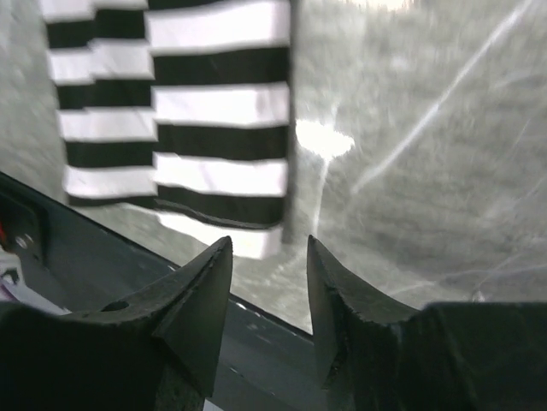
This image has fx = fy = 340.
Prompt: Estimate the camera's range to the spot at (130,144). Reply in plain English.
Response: Somewhere near 9 in.

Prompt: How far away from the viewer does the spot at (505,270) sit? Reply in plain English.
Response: Close to 6 in.

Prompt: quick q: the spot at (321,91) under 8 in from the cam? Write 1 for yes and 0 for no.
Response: 1

